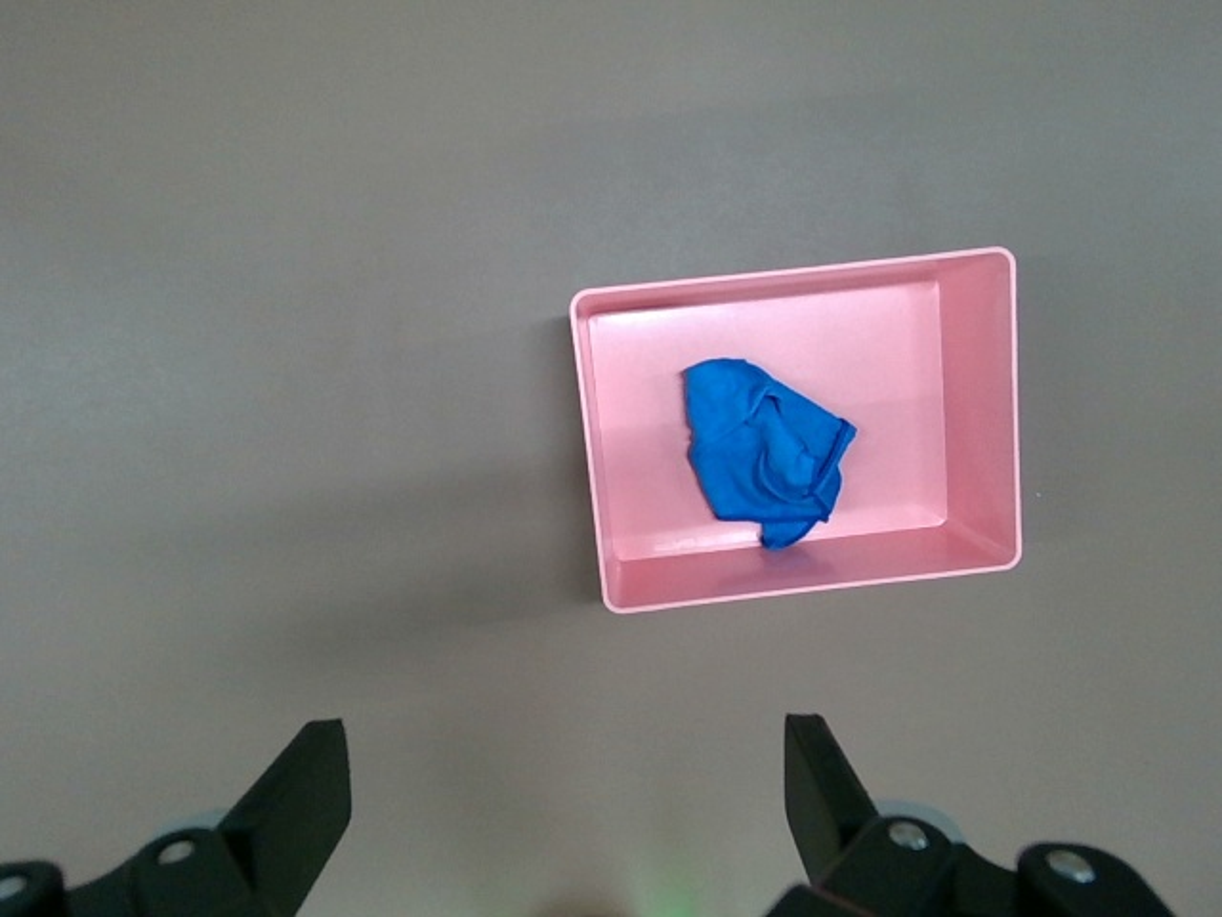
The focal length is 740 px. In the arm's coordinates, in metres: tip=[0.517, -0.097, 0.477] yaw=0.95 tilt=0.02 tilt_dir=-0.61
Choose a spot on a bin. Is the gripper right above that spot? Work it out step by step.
Bin: at (592, 478)
Going straight down, the gripper lands at: (596, 463)
Offset right in the image ~ -0.002 m
Offset up in the image ~ -0.009 m
Image right, in the arm's axes = (cos(yaw), sin(yaw)) = (cos(0.95), sin(0.95)) = (0.582, 0.813)
Image up, in the arm's axes = (-sin(yaw), cos(yaw)) = (-0.813, 0.582)
Move = offset right * image right + offset up * image up = -0.002 * (0.582, 0.813) + (-0.009) * (-0.813, 0.582) = (0.006, -0.007) m
Goal = tip + move = (0.517, -0.097) + (0.006, -0.007) = (0.523, -0.104) m
Length of the move = sqrt(0.006**2 + (-0.007)**2) = 0.009 m
Lined up (within 0.02 m)? 0.009 < 0.02, so yes
